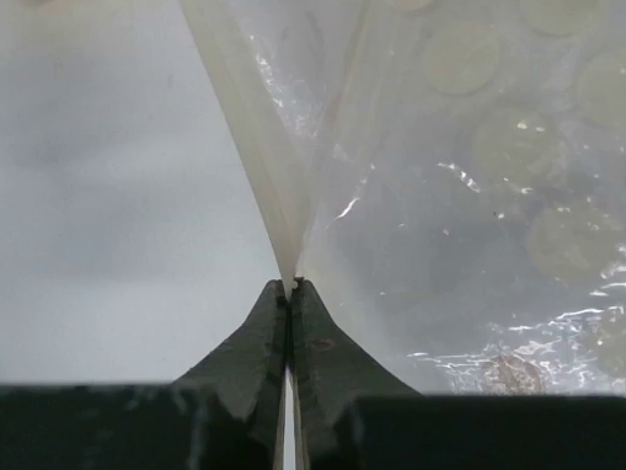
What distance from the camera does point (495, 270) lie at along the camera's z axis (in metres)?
0.23

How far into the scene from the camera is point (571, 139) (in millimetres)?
210

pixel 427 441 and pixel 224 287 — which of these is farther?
pixel 224 287

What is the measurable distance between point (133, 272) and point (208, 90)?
0.414ft

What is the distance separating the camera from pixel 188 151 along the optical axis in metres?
0.30

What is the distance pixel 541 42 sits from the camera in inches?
8.31

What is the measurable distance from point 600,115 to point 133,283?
0.886ft

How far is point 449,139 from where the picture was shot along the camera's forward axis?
0.23 metres

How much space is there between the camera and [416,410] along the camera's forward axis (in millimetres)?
33

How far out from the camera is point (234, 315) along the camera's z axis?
30.0 cm

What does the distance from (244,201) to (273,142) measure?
0.119 ft

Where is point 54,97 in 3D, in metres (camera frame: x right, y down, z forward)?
(-0.176, -0.094, 0.350)

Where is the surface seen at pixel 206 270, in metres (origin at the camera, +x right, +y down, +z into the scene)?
(-0.063, 0.019, 0.305)

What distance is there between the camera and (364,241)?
0.26 m

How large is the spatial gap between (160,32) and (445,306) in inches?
8.60

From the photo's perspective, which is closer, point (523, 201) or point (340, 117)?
point (523, 201)

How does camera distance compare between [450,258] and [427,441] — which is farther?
[450,258]

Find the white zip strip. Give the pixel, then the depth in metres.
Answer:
(245, 124), 0.280 metres
